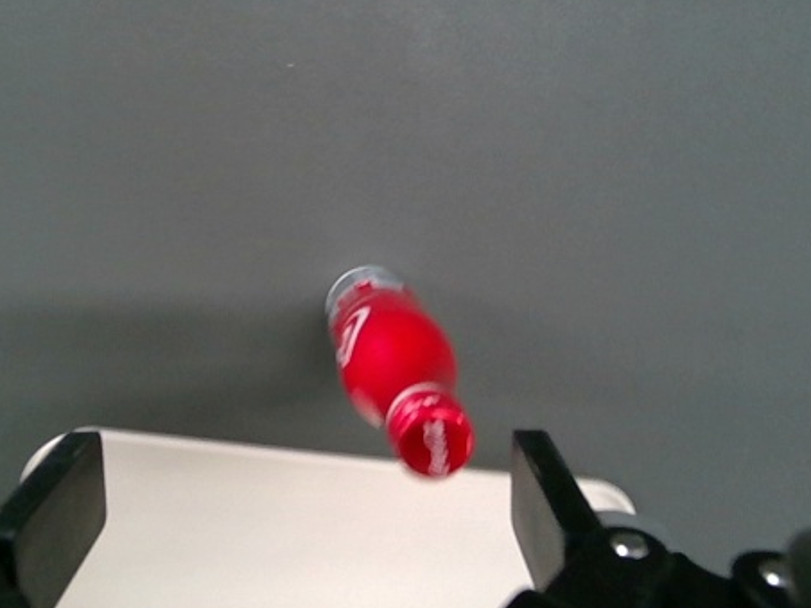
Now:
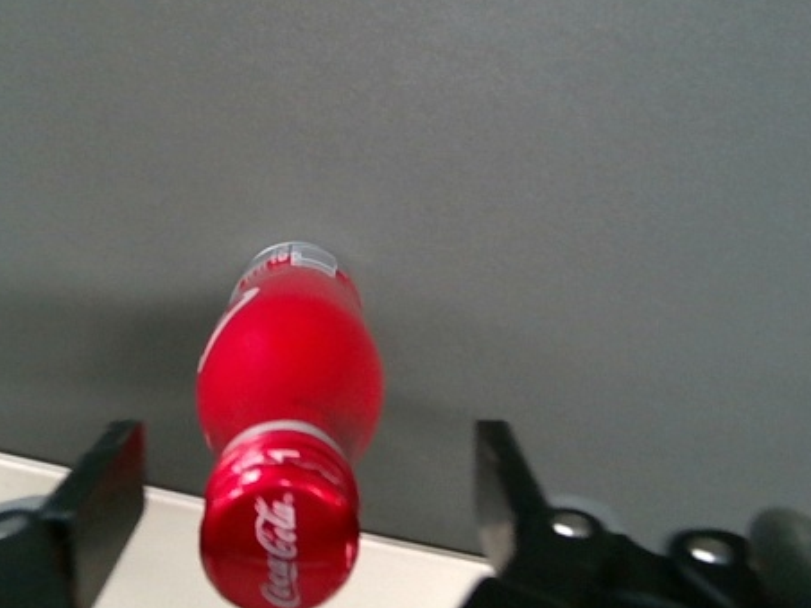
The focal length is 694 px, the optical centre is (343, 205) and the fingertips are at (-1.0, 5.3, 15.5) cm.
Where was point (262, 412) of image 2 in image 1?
[404, 382]
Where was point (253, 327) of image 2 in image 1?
[378, 334]
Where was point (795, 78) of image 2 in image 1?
[706, 111]
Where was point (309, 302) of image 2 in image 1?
[405, 314]
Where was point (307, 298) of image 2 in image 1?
[403, 312]
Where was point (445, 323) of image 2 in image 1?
[477, 310]
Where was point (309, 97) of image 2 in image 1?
[365, 163]
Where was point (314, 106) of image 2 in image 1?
[369, 169]
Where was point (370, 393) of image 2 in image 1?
[452, 364]
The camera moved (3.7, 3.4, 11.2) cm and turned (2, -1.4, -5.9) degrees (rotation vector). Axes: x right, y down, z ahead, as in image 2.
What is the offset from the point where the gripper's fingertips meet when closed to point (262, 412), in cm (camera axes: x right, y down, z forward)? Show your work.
Match in image 1: (404, 382)
Lens distortion: small
Without the rotation = (404, 382) rotated by (-2, 1.4, 5.9) degrees = (402, 415)
Disparity in x = 402 - 262 = 140 px
Pixels from centre = 402 - 343 = 59 px
Depth = (focal length · move right - pixels from centre · move ahead) / disparity = (694 · 3.7 - 59 · 11.2) / 140 = (2567.8 - 660.8) / 140 = 1907 / 140 = 13.6 cm
Right of the camera = (x - centre x) · depth / focal length = (262 - 343) · 13.6 / 694 = -1.6 cm
Down from the camera = (y - centre y) · depth / focal length = (412 - 205) · 13.6 / 694 = 4.1 cm
From the fingertips = (right, down, depth) - fingertips = (-1.6, 4.1, 13.6) - (-1.0, 5.3, 15.5) = (-0.6, -1.2, -1.9) cm
Between the fingers? maybe
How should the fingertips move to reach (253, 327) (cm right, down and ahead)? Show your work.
Match in image 1: (378, 334)
Lens distortion: small
Without the rotation = (378, 334) rotated by (-2, 1.4, 5.9) degrees = (380, 363)
Disparity in x = 380 - 253 = 127 px
Pixels from centre = 380 - 343 = 37 px
Depth = (focal length · move right - pixels from centre · move ahead) / disparity = (694 · 3.7 - 37 · 11.2) / 127 = (2567.8 - 414.4) / 127 = 2153.4 / 127 = 17.0 cm
Right of the camera = (x - centre x) · depth / focal length = (253 - 343) · 17.0 / 694 = -2.2 cm
Down from the camera = (y - centre y) · depth / focal length = (327 - 205) · 17.0 / 694 = 3.0 cm
From the fingertips = (right, down, depth) - fingertips = (-2.2, 3.0, 17.0) - (-1.0, 5.3, 15.5) = (-1.2, -2.3, 1.5) cm
Between the fingers? no
